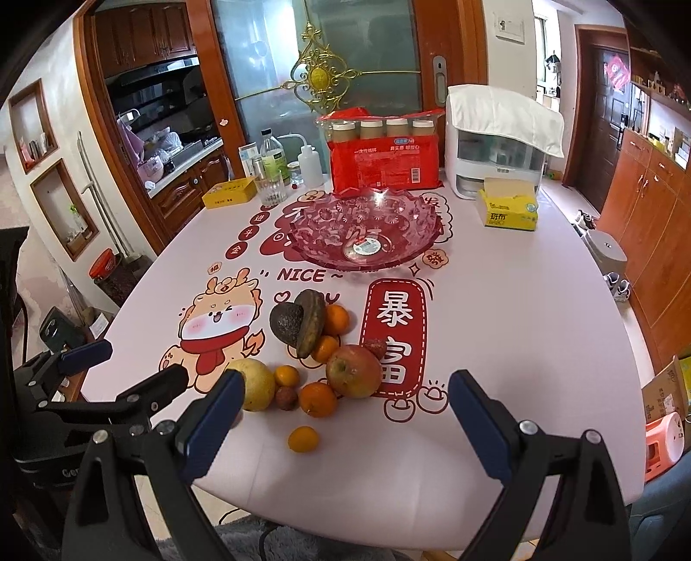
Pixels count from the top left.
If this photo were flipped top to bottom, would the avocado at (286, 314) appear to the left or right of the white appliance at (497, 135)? left
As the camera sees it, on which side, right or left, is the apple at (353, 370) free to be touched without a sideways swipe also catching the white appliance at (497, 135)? left
